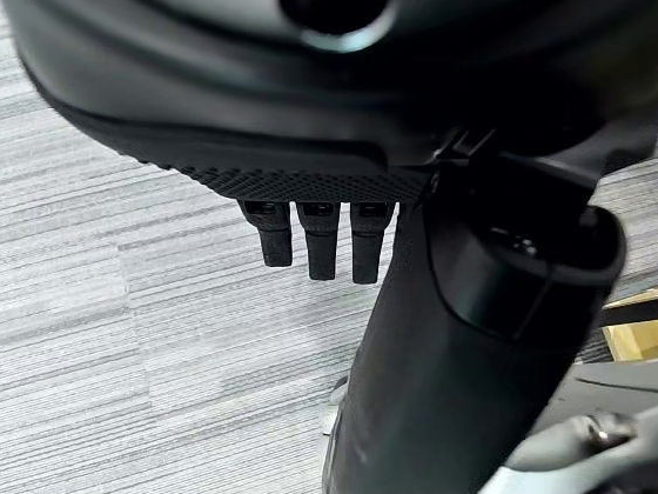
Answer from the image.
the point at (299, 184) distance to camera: 0.073 meters
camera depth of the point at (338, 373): 0.522 meters
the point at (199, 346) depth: 0.532 meters
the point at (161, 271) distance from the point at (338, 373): 0.306 meters
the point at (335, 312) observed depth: 0.539 meters
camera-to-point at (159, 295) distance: 0.547 meters
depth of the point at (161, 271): 0.554 meters
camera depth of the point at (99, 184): 0.581 meters
